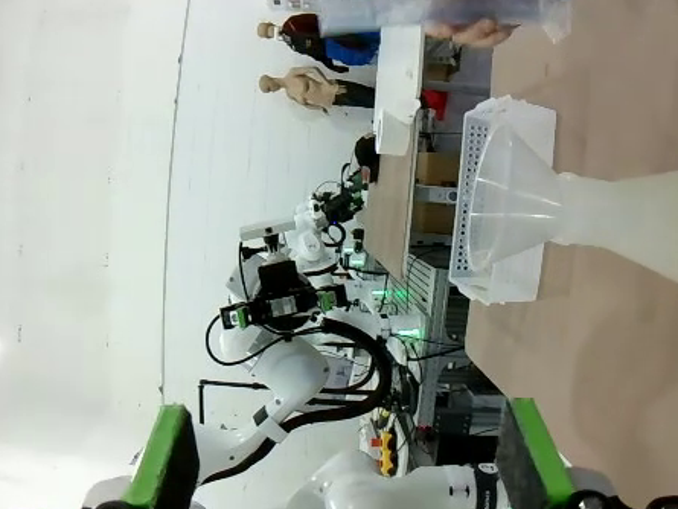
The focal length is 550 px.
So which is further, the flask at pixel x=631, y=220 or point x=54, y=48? point x=54, y=48
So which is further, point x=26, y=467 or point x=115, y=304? point x=115, y=304
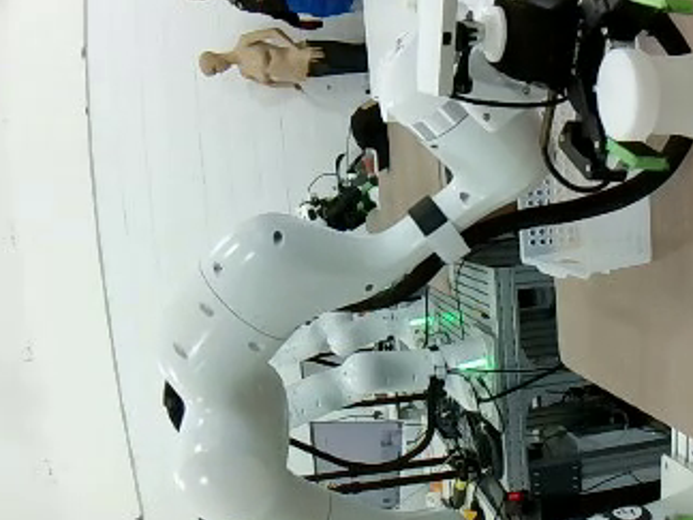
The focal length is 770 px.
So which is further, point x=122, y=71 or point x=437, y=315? point x=122, y=71
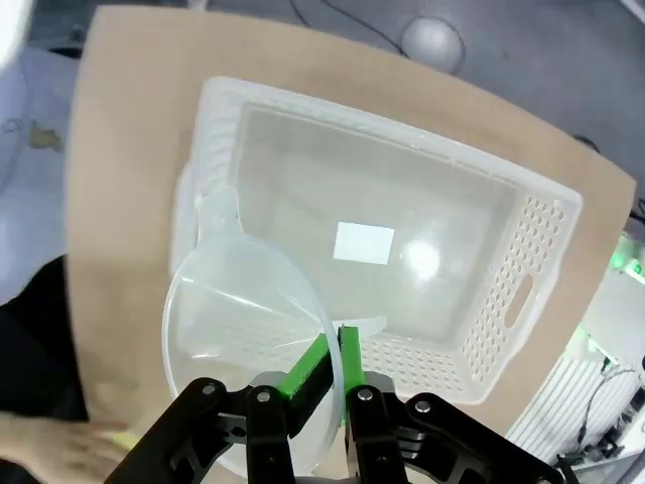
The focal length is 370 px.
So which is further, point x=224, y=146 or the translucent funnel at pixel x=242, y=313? point x=224, y=146
